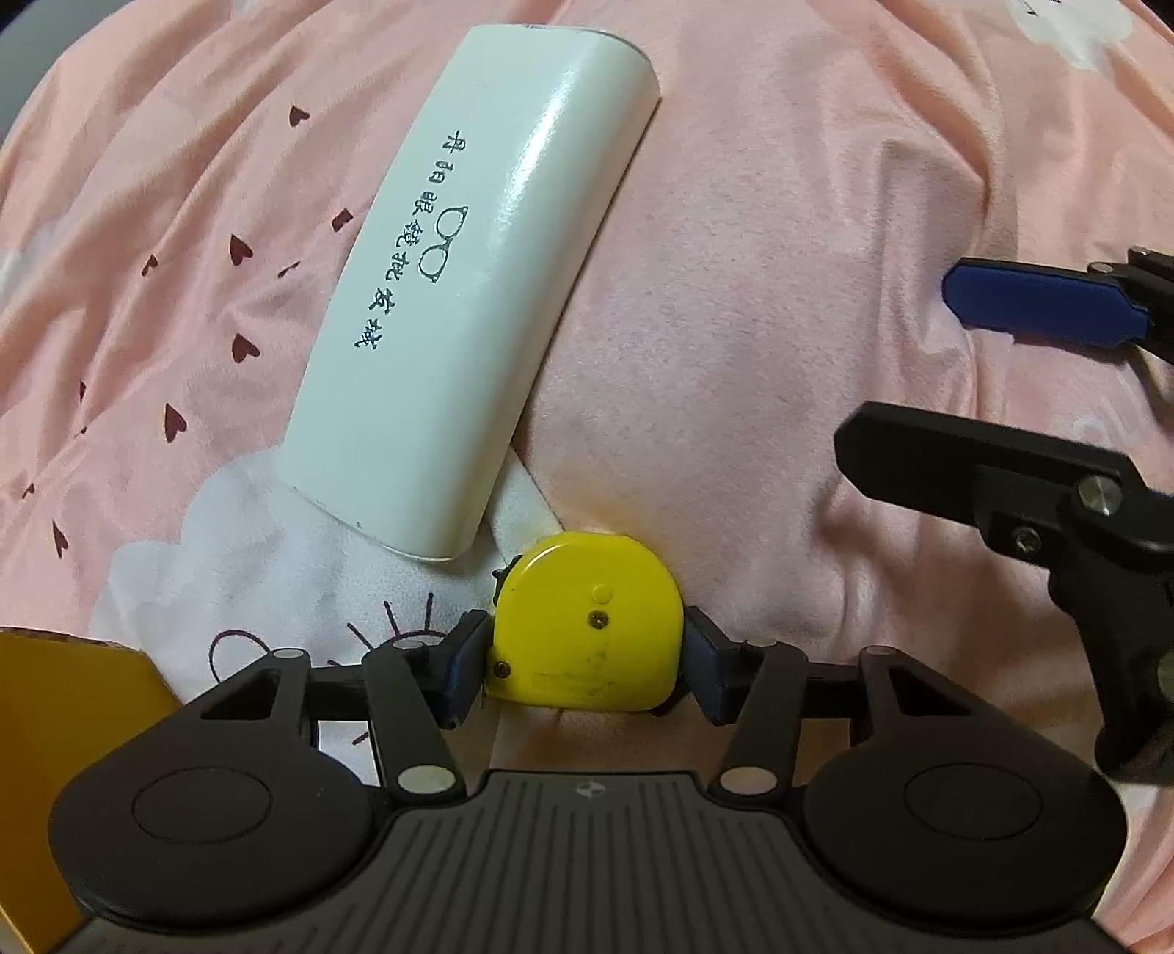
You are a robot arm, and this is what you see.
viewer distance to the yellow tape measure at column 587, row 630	126 mm
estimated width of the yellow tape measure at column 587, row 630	45 mm
